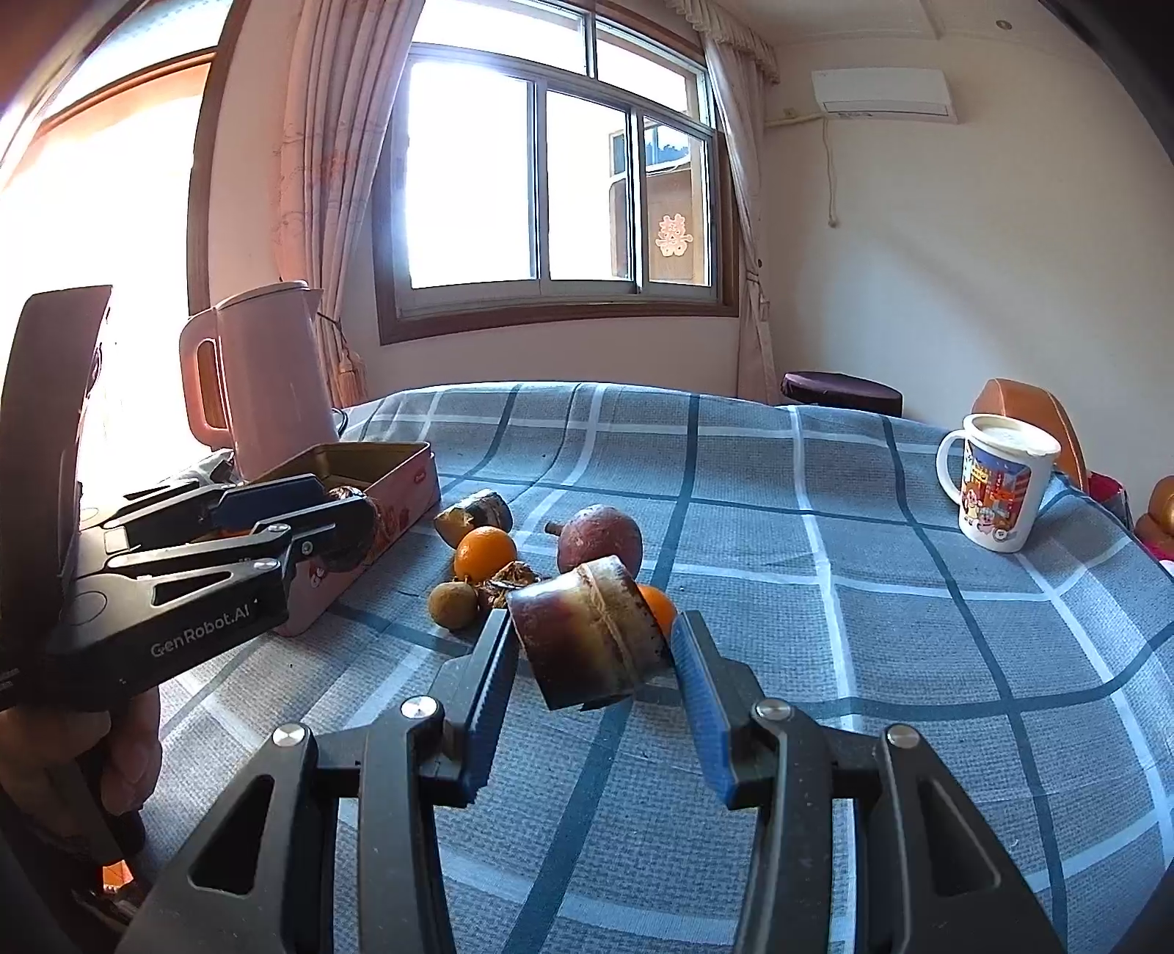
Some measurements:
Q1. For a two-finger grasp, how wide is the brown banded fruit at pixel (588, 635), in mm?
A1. 33 millimetres

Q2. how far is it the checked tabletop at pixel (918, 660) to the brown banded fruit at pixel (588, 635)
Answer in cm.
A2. 20 centimetres

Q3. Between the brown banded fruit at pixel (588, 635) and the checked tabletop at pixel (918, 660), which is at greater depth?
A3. the checked tabletop

